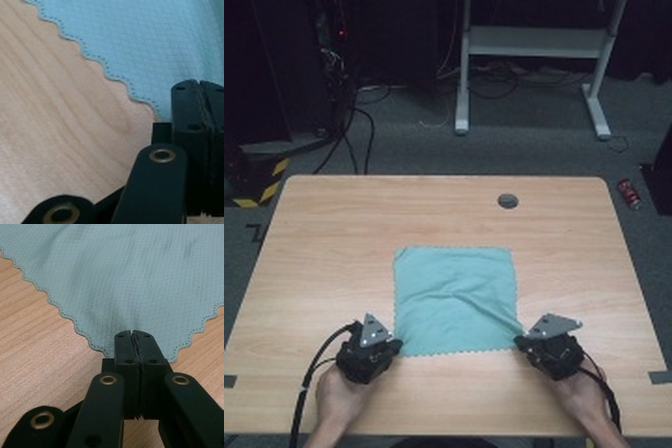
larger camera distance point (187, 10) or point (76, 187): point (187, 10)
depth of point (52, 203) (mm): 65
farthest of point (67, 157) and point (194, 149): point (67, 157)
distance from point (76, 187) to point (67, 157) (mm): 11
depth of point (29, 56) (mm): 130
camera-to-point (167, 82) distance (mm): 117
